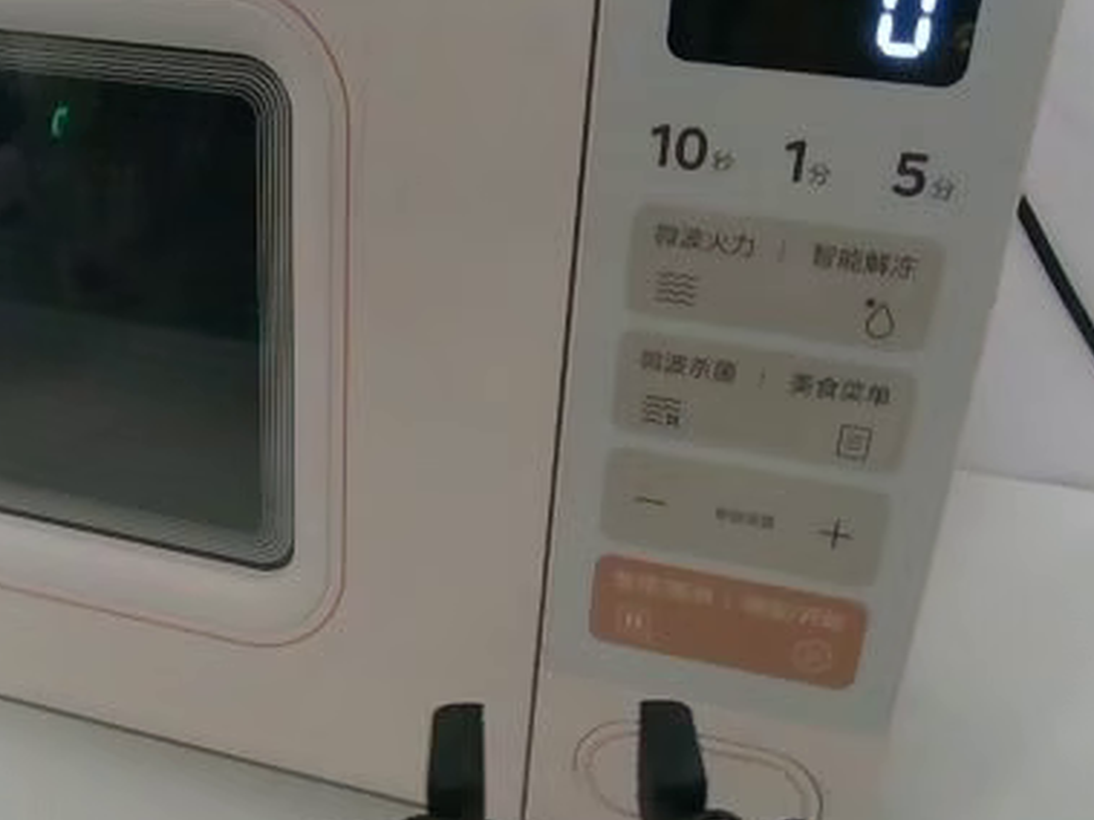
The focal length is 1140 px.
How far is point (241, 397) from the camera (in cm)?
26.9
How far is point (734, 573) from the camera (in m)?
0.24
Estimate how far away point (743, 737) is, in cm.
25.9
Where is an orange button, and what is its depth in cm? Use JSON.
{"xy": [728, 625], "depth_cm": 24.9}
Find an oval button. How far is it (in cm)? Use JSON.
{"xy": [751, 783], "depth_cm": 26.3}
